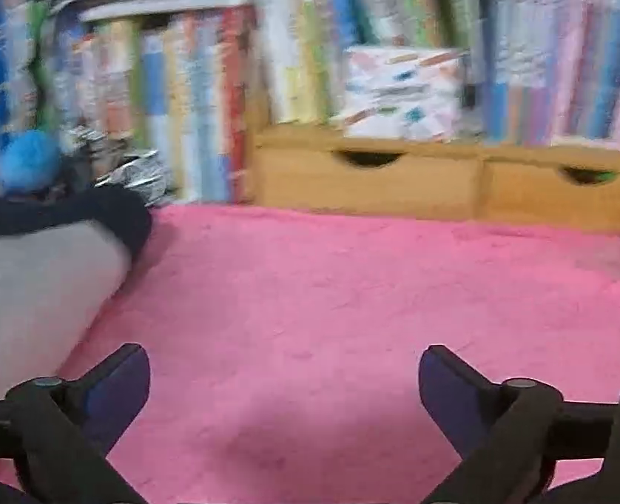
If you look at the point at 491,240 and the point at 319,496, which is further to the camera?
the point at 491,240

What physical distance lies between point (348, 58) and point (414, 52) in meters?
0.07

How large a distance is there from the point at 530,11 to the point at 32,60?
557 millimetres

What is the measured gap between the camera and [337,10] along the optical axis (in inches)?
22.28

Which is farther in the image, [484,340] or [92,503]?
[484,340]

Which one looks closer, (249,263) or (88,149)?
(249,263)

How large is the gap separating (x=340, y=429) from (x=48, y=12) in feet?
1.83

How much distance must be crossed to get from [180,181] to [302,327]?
12.43 inches

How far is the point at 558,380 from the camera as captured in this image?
33.7 centimetres

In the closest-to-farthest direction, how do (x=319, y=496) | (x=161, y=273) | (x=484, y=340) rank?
(x=319, y=496) < (x=484, y=340) < (x=161, y=273)

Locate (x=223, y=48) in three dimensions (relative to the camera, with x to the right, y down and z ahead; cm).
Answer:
(-9.3, -21.9, 56.9)

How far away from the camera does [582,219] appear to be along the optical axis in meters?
0.53

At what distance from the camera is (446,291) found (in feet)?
1.46

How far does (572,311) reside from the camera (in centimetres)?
41.0

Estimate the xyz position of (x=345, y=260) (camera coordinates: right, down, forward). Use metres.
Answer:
(0.032, 0.008, 0.496)

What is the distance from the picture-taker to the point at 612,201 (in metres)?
0.52

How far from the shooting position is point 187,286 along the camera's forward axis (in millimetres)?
455

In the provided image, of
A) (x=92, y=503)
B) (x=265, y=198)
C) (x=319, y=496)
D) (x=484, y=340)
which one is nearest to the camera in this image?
(x=92, y=503)

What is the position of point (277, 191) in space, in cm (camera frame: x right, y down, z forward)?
(-3.4, -6.4, 58.3)

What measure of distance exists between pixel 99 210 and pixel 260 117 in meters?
0.23

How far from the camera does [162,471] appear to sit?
0.27 meters

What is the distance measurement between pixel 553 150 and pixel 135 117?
1.544 ft

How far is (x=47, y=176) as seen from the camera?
23.22 inches
